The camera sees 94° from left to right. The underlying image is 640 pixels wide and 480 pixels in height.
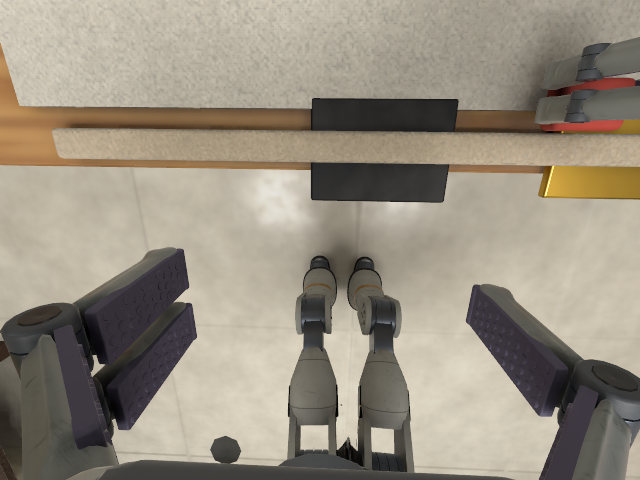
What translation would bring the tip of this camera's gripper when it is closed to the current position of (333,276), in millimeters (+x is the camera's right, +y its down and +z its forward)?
(45, 106, 946)

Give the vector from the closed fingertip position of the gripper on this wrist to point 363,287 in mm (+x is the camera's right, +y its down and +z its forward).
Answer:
(134, 124, 810)

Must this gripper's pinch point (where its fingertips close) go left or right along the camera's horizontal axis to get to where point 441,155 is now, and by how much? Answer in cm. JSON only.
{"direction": "right", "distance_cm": 11.4}

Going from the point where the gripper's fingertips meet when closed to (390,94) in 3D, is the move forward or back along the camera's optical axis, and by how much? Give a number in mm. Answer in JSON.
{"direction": "forward", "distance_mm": 150}

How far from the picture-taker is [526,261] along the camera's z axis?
1106 millimetres

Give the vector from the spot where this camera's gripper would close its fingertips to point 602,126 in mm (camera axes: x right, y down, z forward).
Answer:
(228, -118, 114)

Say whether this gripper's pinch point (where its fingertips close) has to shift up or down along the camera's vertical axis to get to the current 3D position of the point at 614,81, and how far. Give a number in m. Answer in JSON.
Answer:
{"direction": "up", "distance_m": 0.149}

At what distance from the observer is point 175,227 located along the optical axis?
1.115 meters

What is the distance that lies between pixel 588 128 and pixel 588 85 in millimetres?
33

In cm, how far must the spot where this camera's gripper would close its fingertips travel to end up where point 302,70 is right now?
23.5

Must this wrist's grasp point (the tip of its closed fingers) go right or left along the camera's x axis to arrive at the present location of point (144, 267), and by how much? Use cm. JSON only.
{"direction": "left", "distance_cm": 6.5}

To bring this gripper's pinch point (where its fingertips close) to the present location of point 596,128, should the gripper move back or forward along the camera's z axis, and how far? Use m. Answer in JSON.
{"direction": "forward", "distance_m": 0.116}

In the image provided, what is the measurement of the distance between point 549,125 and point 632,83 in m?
0.059

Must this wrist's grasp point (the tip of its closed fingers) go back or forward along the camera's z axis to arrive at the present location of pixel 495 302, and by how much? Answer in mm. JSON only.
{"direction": "back", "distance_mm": 19}

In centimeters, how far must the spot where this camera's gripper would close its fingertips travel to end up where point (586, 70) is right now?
22.6

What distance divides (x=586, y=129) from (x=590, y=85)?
34 mm

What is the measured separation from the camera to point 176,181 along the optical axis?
1.057 meters

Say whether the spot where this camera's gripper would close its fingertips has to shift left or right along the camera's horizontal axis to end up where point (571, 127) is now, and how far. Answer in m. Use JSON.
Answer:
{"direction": "right", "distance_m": 0.204}

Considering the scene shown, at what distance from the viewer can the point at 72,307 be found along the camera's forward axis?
3.16 inches

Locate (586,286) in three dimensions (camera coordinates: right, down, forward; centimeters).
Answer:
(101.0, 17.6, 113.1)
